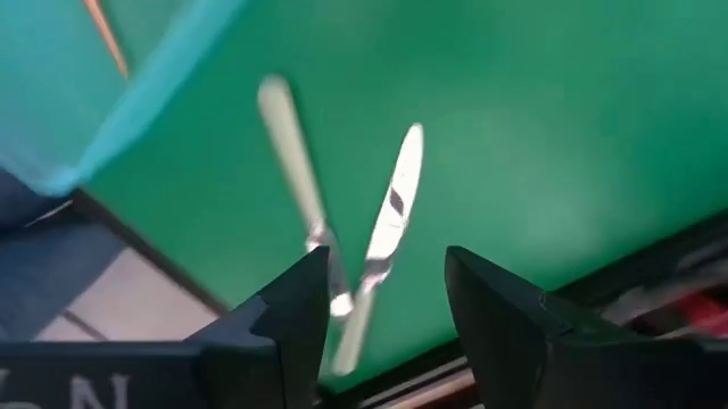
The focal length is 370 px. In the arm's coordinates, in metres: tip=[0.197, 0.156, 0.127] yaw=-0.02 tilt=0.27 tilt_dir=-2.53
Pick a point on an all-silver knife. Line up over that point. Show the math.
All-silver knife: at (391, 205)
Where the gripper would land: (431, 130)
Offset right in the picture ≈ -0.022 m
Offset up in the picture ≈ -0.051 m
Picture right, in the arm's axes = (cos(yaw), sin(yaw)) = (cos(-0.02), sin(-0.02)) = (1.000, -0.020)
Picture up, in the arm's axes = (-sin(yaw), cos(yaw)) = (0.020, 1.000)
Move = offset right × picture right + offset up × picture up = -0.022 × (1.000, -0.020) + (-0.051) × (0.020, 1.000) = (-0.023, -0.051) m
New position = tip + move = (0.197, 0.156) + (-0.023, -0.051) = (0.174, 0.105) m
Length of the move = √((-0.023)² + (-0.051)²) = 0.056 m
Lined up before the move (within 0.02 m)? 0.056 ≥ 0.02, so no
